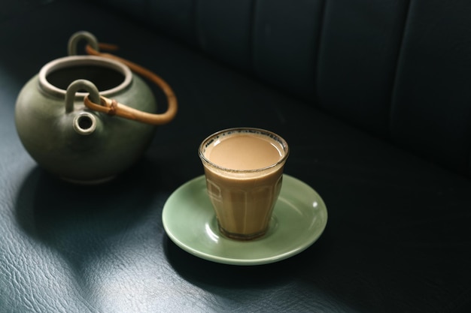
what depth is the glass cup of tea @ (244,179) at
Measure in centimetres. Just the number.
79.6
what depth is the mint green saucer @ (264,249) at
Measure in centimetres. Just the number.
81.1
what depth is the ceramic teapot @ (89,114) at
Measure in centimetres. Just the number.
83.4
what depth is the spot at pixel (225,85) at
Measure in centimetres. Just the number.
109.5
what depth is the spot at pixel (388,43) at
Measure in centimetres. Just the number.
92.0
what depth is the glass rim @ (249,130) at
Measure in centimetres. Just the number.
85.4
